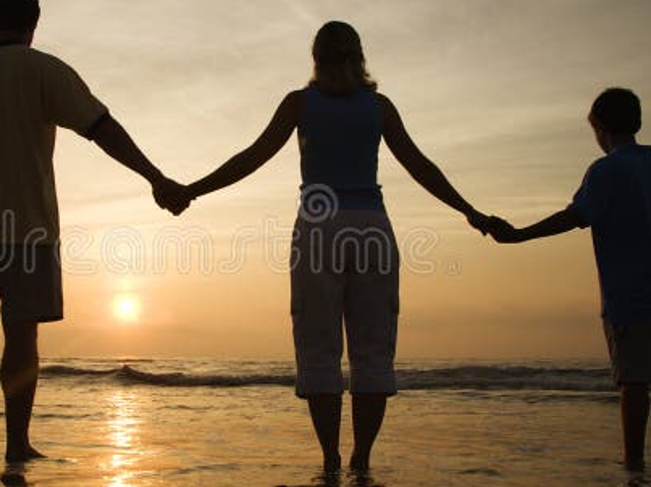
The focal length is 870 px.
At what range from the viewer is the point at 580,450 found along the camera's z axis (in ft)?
20.3

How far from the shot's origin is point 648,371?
5.18 metres

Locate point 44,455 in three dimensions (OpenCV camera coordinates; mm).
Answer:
(-1620, 1228, 4890)

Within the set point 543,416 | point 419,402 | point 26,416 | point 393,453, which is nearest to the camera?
point 26,416

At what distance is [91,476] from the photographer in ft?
13.5

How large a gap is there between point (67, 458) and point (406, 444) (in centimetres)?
256

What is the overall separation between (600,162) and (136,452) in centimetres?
327

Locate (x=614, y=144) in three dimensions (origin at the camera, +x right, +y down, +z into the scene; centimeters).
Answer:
(170, -59, 543)

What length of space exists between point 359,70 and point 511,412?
19.6 feet

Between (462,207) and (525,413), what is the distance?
4.72 metres

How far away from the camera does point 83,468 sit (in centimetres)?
440

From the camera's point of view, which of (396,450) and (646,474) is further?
(396,450)

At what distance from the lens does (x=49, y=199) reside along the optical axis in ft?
15.1

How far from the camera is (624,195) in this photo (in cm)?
525

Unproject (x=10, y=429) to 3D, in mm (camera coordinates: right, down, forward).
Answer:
(-1703, 1012, 4565)

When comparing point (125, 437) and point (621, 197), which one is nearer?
point (621, 197)

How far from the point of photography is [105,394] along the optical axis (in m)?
13.4

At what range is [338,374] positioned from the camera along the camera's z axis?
454 cm

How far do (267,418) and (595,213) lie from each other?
4.08 metres

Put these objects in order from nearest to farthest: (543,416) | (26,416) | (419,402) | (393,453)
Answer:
(26,416) < (393,453) < (543,416) < (419,402)

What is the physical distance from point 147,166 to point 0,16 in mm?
1185

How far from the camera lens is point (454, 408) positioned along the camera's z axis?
10.1 m

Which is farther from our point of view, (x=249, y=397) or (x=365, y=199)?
(x=249, y=397)
